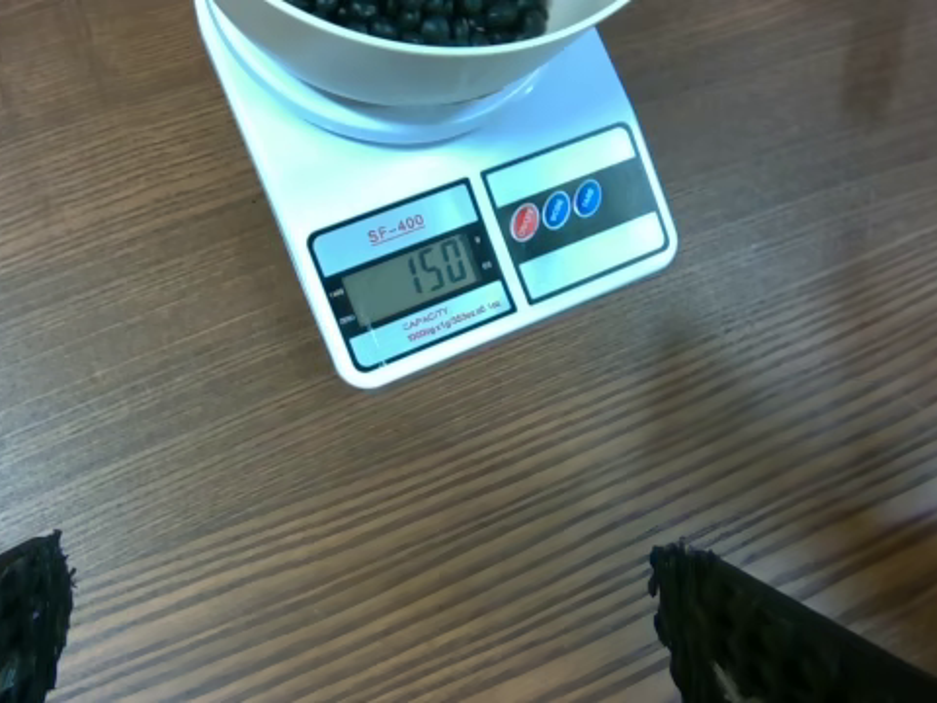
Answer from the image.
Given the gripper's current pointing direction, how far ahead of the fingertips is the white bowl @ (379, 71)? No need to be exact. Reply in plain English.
The forward offset of the white bowl @ (379, 71) from the gripper's fingertips along the tool axis is 12 cm.
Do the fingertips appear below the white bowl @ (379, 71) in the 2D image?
Yes.
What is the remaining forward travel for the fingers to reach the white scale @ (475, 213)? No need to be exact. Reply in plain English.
Counting only the direction the gripper points, the white scale @ (475, 213) is ahead of the jaw tips by 17 cm.
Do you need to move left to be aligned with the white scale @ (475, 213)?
No
